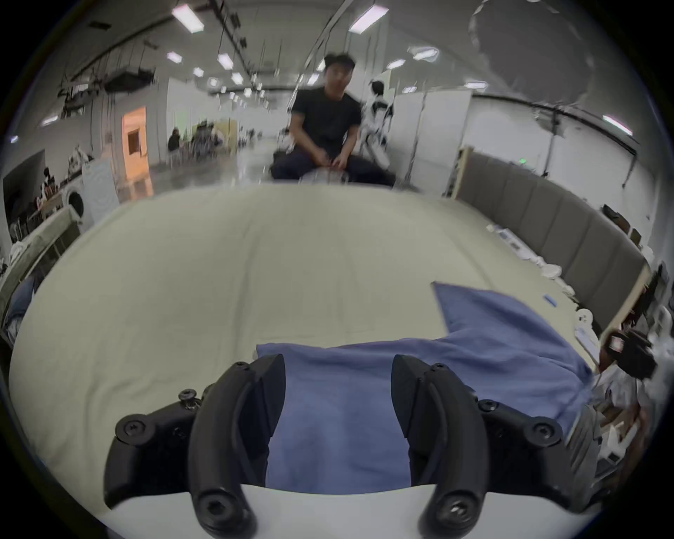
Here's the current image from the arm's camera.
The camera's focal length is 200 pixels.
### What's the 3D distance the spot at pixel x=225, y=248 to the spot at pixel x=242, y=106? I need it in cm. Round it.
691 centimetres

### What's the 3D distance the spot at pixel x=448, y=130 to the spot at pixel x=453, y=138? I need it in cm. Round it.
16 centimetres

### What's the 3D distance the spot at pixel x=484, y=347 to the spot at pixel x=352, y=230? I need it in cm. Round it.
38 centimetres

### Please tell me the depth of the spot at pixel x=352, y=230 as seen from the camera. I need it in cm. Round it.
49 centimetres

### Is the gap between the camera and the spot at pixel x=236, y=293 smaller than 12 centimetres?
no

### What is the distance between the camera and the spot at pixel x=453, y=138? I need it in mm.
2000 millimetres

